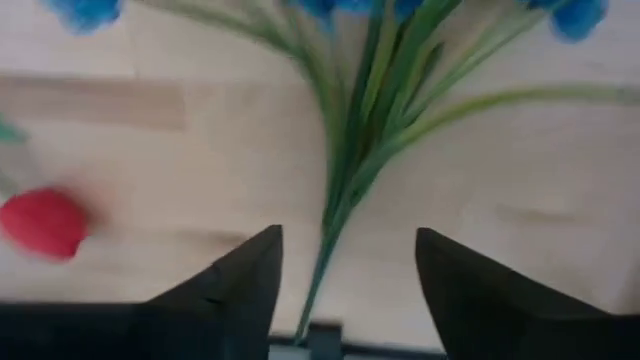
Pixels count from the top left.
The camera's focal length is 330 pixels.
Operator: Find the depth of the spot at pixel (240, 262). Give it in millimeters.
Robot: Its depth is about 76 mm.
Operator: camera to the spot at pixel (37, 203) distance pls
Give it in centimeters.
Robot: 19.2 cm, roughly.
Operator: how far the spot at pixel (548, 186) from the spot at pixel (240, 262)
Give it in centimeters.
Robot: approx 16.1 cm
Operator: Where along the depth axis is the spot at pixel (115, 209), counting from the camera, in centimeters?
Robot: Looks like 20.5 cm.
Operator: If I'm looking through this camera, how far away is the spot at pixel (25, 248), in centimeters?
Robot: About 19.4 cm from the camera.
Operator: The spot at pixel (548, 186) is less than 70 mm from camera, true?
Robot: no
